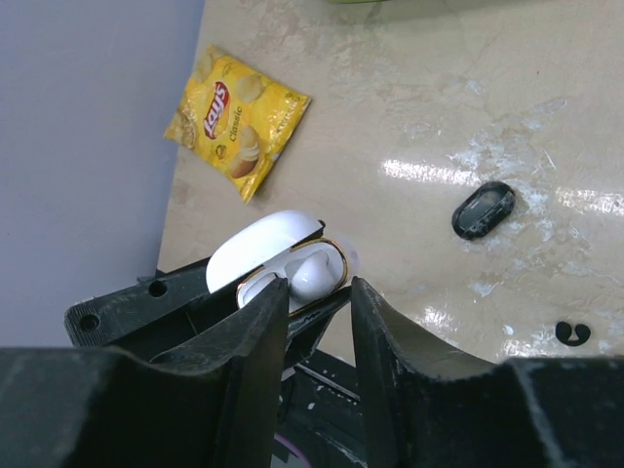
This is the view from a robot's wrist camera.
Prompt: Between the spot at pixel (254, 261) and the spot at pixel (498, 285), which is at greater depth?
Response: The spot at pixel (498, 285)

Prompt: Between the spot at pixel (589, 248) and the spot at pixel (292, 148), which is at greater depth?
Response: The spot at pixel (292, 148)

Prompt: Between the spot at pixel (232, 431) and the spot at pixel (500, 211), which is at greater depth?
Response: The spot at pixel (500, 211)

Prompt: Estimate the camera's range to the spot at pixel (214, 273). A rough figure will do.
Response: ~6in

